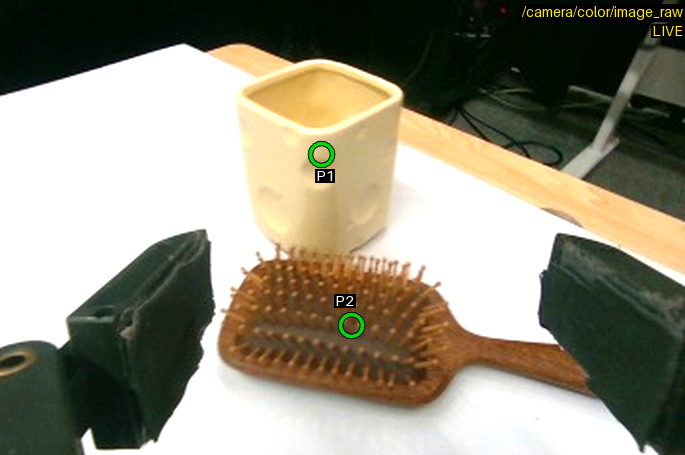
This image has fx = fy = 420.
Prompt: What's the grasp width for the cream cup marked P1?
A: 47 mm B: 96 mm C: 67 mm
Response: B: 96 mm

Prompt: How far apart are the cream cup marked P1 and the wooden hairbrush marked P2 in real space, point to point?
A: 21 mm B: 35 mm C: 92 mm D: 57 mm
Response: C: 92 mm

